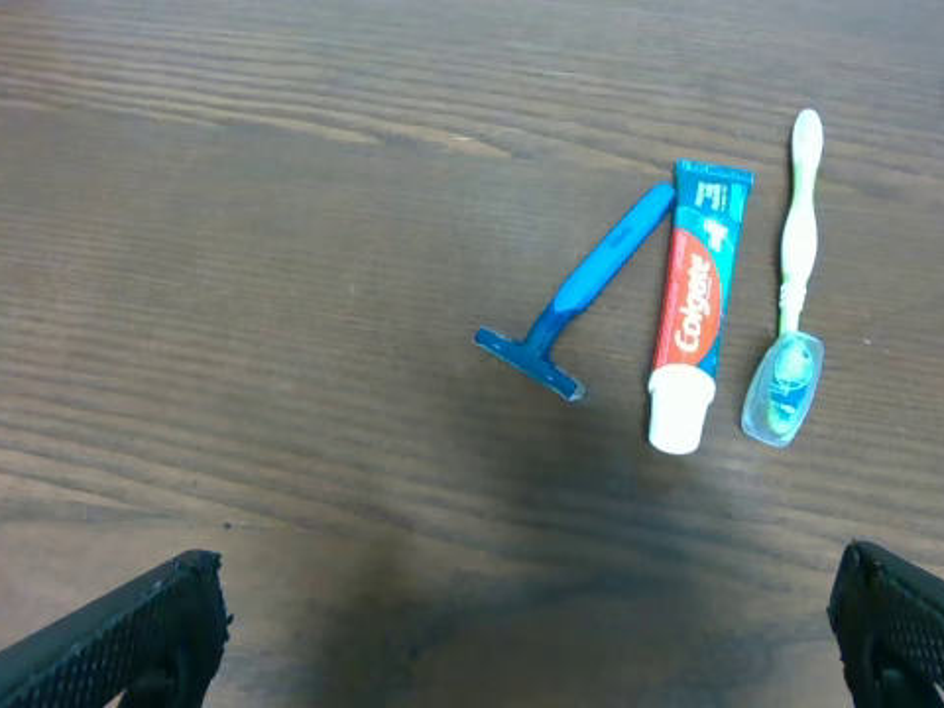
[request] hand right of the toothpaste tube?
1) Yes
2) No
[reply] 2
[request] Must the blue ridged handle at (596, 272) travel right to line up horizontally with the gripper, which stays where it is?
1) Yes
2) No
[reply] 2
